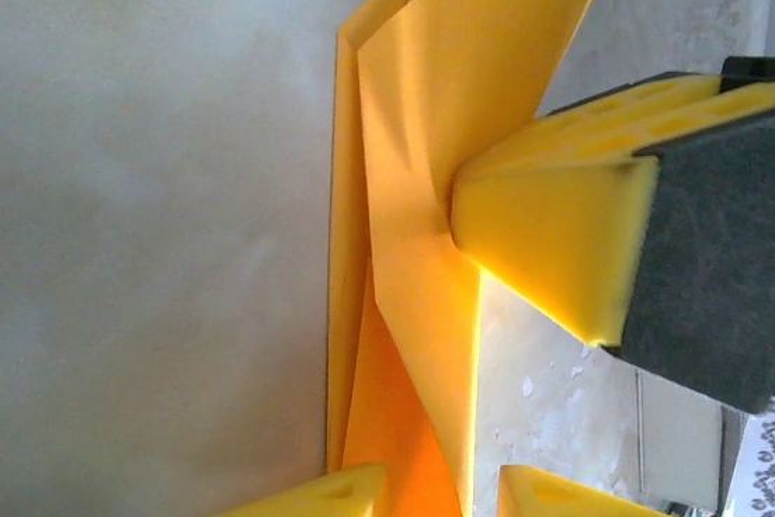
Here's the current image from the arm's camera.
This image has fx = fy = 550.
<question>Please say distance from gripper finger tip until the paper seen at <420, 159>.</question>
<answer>About 2.4 inches.</answer>
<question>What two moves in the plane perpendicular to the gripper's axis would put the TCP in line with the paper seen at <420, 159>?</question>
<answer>0.2 inches to the left and 1.9 inches up.</answer>
